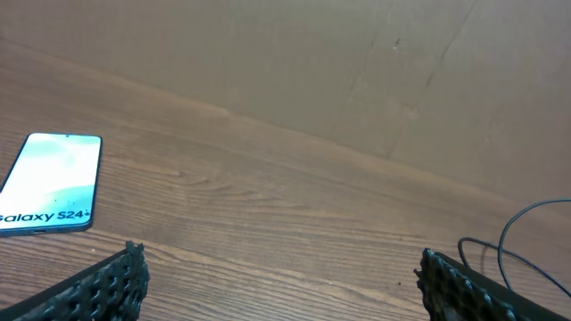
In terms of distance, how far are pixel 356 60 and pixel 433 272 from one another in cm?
54.3

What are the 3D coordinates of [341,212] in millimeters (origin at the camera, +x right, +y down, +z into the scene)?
(80, 76, 426)

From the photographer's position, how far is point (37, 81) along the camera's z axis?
17.86 inches

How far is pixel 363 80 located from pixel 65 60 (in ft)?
1.91

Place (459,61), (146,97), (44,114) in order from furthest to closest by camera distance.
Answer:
(459,61)
(146,97)
(44,114)

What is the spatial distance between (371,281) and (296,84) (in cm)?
40.1

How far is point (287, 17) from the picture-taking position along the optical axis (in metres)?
0.53

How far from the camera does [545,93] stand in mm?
604

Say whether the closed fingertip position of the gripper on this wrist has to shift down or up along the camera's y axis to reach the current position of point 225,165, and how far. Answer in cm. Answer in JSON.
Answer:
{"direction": "up", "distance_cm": 2.7}

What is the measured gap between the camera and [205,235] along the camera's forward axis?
31.0 cm

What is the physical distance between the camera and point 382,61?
57.1 centimetres

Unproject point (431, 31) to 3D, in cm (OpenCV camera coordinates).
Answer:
(27.5, -24.6, 54.6)

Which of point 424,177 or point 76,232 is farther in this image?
point 424,177

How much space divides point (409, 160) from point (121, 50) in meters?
0.66

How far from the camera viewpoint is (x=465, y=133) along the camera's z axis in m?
0.65

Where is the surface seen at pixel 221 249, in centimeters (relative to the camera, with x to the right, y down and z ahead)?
(-6.7, 9.2, 30.2)

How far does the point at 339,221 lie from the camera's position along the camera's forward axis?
16.00 inches

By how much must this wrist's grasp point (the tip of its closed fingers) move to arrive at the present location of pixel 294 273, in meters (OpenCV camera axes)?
(0.010, 0.086, 0.212)

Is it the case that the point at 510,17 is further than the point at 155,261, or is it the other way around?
the point at 510,17

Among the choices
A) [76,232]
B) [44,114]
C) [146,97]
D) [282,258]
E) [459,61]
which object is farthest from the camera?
[459,61]

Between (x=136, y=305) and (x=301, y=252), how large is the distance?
0.26 meters

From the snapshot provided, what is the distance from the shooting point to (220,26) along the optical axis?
1.774 ft

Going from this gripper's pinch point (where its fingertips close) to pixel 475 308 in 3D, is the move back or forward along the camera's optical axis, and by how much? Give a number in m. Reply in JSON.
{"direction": "back", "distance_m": 0.025}

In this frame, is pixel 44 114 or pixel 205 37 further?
pixel 205 37

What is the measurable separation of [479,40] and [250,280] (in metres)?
0.60

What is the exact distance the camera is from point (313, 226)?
0.38 m

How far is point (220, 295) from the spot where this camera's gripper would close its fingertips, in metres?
0.20
